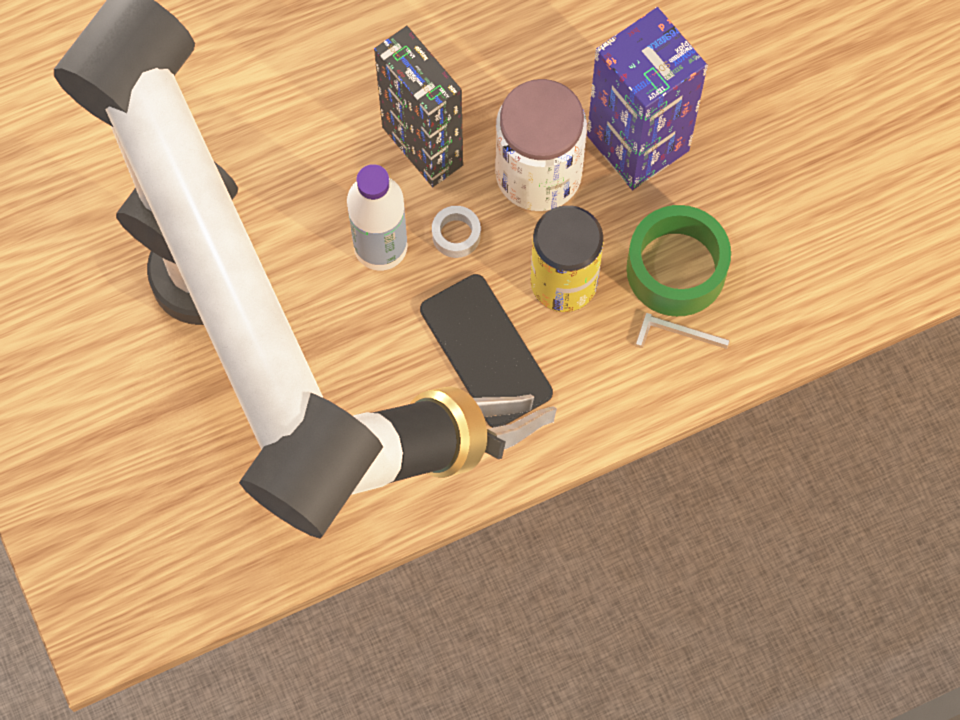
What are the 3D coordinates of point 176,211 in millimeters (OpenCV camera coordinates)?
(-232, -113, 1733)

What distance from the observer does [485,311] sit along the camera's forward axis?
221.3 centimetres

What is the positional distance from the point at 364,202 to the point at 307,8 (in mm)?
316

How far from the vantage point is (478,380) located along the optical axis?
7.187 feet

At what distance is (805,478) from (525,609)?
428 millimetres

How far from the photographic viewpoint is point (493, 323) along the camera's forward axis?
220.9 centimetres

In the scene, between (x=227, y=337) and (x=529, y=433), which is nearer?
(x=227, y=337)

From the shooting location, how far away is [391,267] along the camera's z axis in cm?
223.4

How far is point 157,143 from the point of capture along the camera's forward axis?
1738mm

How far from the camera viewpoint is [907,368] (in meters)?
3.172

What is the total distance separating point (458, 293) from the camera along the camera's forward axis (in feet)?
7.280

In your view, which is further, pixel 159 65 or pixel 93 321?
pixel 93 321

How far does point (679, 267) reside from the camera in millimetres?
2236

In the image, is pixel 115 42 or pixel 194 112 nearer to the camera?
pixel 115 42

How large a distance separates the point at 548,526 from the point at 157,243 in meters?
1.178

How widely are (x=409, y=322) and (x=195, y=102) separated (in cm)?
32.1

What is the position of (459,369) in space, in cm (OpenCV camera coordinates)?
(-2.0, 0.9, 219.4)
